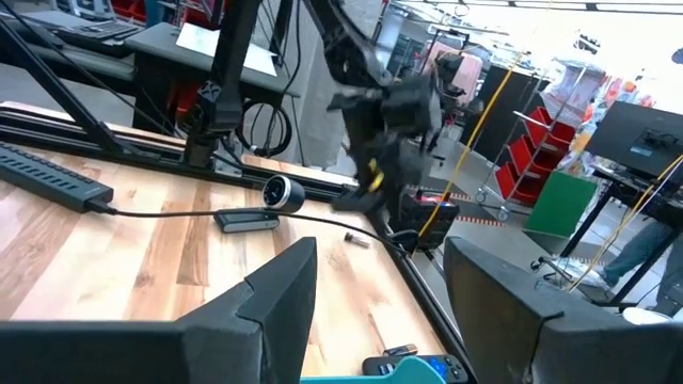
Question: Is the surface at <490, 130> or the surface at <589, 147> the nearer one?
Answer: The surface at <589, 147> is in front.

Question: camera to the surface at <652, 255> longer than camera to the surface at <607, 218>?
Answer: No.

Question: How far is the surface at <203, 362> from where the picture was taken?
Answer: I'd say 0.04 meters.

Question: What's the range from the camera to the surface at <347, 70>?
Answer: It's 0.47 meters away.

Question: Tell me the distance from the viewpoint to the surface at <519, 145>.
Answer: Looks like 4.18 meters.

